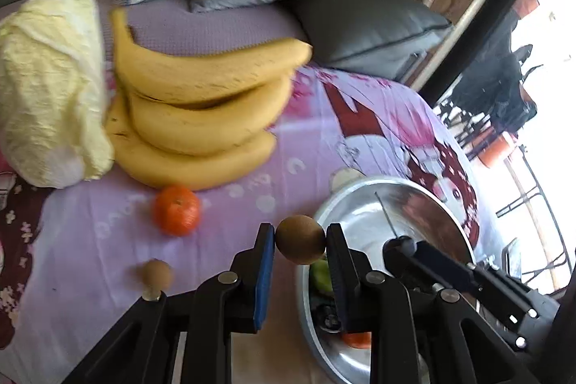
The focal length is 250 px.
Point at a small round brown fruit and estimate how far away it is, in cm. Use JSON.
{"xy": [299, 237], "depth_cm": 11.8}
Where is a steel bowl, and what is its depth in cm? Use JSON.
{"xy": [417, 215], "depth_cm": 27.5}
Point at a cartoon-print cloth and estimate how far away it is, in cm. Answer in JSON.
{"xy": [100, 233], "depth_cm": 15.4}
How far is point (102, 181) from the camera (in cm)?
17.6
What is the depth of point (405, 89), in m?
0.494
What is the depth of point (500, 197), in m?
1.327
